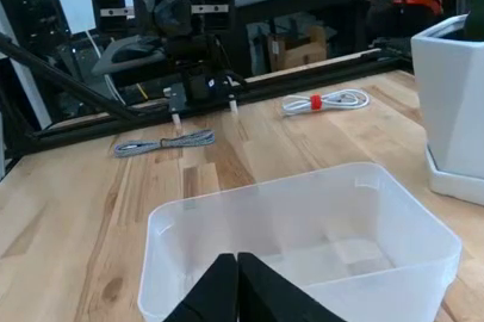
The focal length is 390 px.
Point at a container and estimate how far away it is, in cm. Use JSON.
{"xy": [332, 223], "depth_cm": 34.7}
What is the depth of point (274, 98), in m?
0.730
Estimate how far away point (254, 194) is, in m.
0.336
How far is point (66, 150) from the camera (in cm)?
73.0
